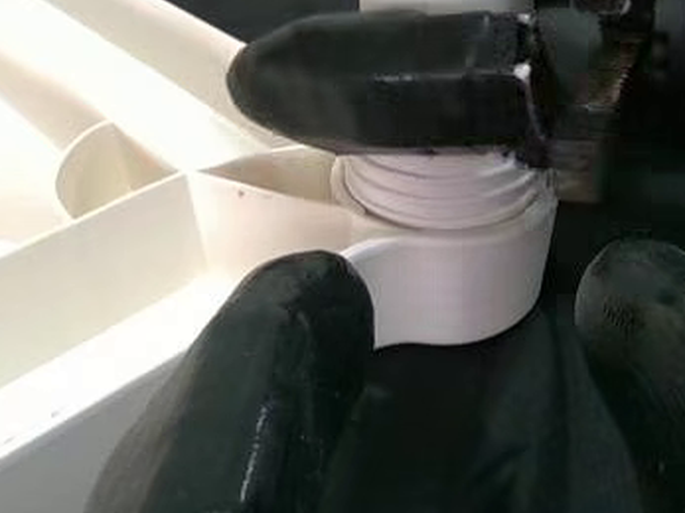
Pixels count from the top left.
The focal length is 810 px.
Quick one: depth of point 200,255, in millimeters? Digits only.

157

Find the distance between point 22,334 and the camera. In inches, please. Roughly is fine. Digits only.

5

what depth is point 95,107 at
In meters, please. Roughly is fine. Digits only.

0.22

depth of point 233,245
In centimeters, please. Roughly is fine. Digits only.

16

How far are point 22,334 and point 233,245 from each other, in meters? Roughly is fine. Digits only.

0.04

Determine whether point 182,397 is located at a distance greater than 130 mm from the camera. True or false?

false

